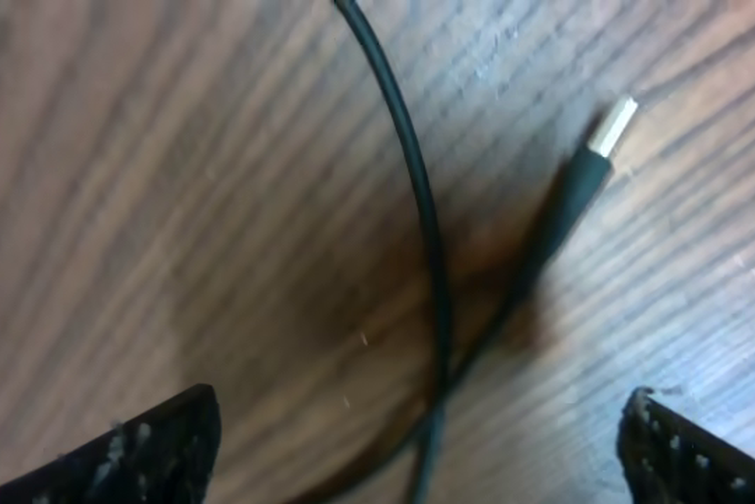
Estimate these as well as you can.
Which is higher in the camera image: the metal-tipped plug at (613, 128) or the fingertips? In the camera image, the metal-tipped plug at (613, 128) appears higher than the fingertips.
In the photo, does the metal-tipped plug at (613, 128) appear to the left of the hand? No.
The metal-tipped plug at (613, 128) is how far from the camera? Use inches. About 4.2 inches.
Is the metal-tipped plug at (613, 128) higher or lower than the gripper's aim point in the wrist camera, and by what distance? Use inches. Moving 2.0 inches up aligns it.
